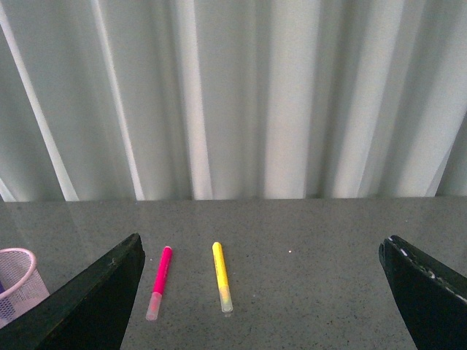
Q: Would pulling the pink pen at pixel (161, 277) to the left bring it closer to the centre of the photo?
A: no
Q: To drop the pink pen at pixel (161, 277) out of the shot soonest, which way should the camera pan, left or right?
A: right
